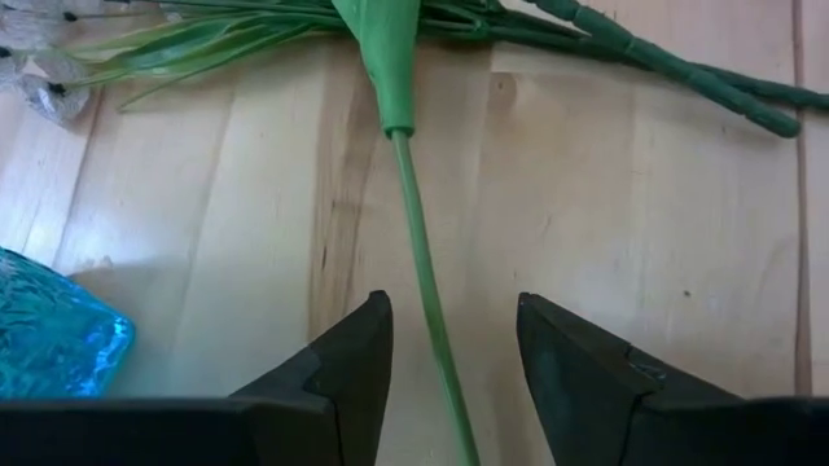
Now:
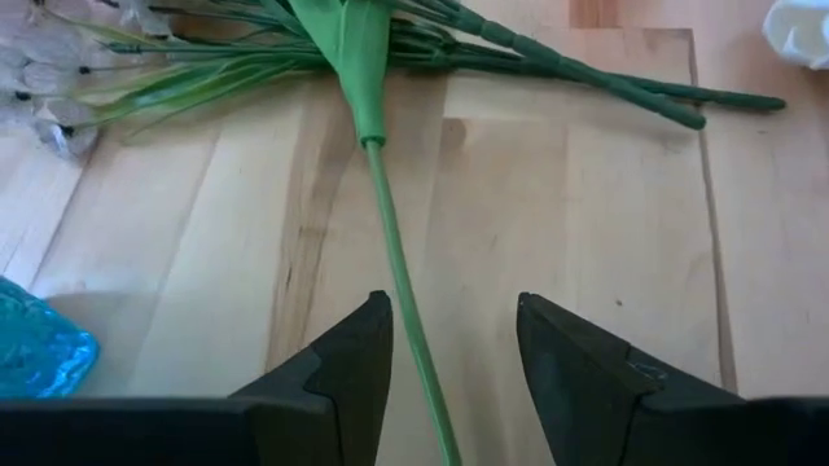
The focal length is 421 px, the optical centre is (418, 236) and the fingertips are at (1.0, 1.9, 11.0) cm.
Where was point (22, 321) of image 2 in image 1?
[55, 315]
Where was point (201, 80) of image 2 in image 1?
[203, 42]
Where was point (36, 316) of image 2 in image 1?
[69, 307]
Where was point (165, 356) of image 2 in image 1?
[202, 339]
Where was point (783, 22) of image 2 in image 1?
out of view
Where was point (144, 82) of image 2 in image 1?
[138, 40]
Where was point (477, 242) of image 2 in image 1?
[529, 222]
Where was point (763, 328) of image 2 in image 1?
out of view
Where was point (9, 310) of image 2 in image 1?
[41, 305]
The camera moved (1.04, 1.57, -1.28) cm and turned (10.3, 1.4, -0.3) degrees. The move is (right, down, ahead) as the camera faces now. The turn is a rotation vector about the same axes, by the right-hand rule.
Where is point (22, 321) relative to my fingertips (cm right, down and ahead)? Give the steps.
In image 1: (55, 315)
Lens distortion: small
Corrected for the turn = (55, 315) rotated by (-10.3, -1.4, 0.3) degrees = (16, 398)
Disparity in y = 398 − 321 = 77 px
Pixels from centre = 398 − 236 = 162 px
Depth = (focal length × move down − pixels from centre × move ahead) ÷ disparity = (421 × 1.57 − 162 × (-1.28)) ÷ 77 = (660.97 − (-207.36)) ÷ 77 = 868.33 ÷ 77 = 11.3 cm
Right of the camera ≈ -10.8 cm
Down from the camera ≈ 2.3 cm
From the fingertips = (right, down, depth) − fingertips = (-10.8, 2.3, 11.3) − (1.0, 1.9, 11.0) = (-11.8, 0.4, 0.3) cm
Between the fingers? no
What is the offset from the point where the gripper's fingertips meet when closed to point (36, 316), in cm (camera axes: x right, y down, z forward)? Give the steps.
In image 1: (69, 307)
Lens distortion: small
Corrected for the turn = (69, 307) rotated by (-10.3, -1.4, 0.3) degrees = (33, 389)
Disparity in y = 389 − 316 = 73 px
Pixels from centre = 389 − 236 = 153 px
Depth = (focal length × move down − pixels from centre × move ahead) ÷ disparity = (421 × 1.57 − 153 × (-1.28)) ÷ 73 = (660.97 − (-195.84)) ÷ 73 = 856.81 ÷ 73 = 11.7 cm
Right of the camera ≈ -10.8 cm
Down from the camera ≈ 2.2 cm
From the fingertips = (right, down, depth) − fingertips = (-10.8, 2.2, 11.7) − (1.0, 1.9, 11.0) = (-11.8, 0.3, 0.7) cm
Between the fingers? no
